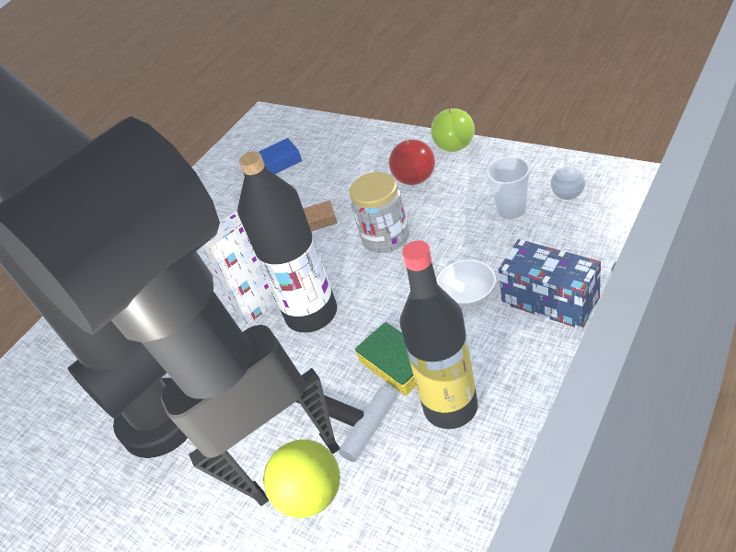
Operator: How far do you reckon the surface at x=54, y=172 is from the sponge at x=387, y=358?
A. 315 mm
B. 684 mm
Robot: B
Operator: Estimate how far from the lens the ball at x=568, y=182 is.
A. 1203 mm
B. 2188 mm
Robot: A
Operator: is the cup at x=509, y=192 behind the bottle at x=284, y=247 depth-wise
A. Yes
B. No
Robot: A
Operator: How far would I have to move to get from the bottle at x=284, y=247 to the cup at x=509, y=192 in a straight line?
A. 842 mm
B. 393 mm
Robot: B
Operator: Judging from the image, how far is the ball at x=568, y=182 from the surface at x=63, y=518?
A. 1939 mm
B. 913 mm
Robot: B
